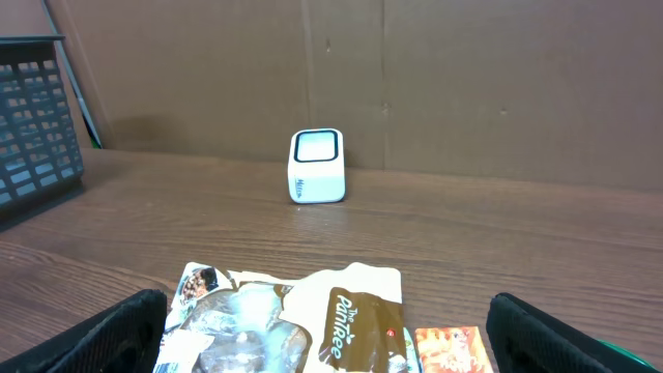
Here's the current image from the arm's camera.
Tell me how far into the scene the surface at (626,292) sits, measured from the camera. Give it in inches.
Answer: 12.9 inches
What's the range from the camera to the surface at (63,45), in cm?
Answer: 85.5 centimetres
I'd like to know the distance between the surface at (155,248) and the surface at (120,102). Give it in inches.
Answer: 23.0 inches
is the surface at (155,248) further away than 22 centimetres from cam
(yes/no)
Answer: yes
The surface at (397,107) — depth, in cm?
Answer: 58.9 centimetres
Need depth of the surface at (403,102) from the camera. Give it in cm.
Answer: 58.2 centimetres
